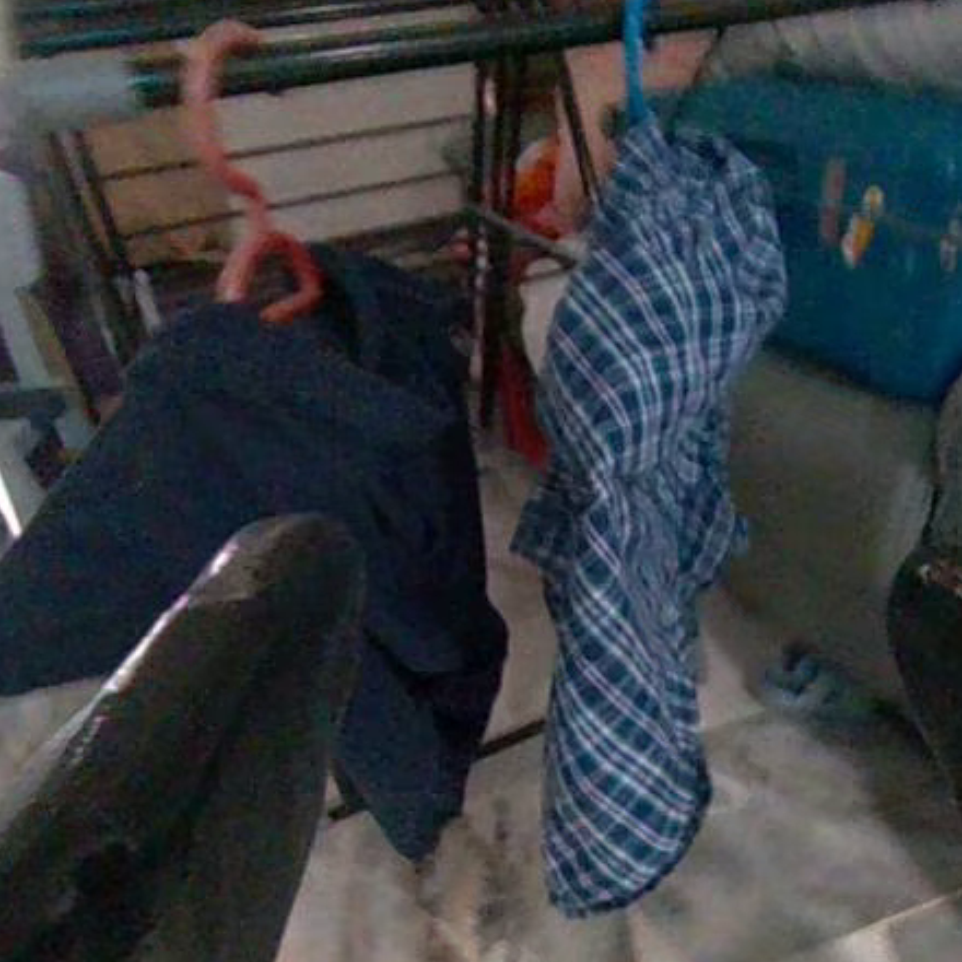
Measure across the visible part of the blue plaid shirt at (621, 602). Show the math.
True span ≈ 41.9 cm
Endpoints: (574, 917), (692, 132)
Span in pixels = √((692 - 574)² + (917 - 132)²) = 794 px
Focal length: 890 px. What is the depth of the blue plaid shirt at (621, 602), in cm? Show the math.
Depth = focal length · true span / span in pixels = 890 · 41.9 / 794 = 47.0 cm
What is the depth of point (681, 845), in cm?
46.5
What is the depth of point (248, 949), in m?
0.070
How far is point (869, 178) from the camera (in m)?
0.780
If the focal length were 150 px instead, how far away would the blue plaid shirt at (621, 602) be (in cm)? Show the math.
Depth = focal length · true span / span in pixels = 150 · 41.9 / 794 = 7.9 cm
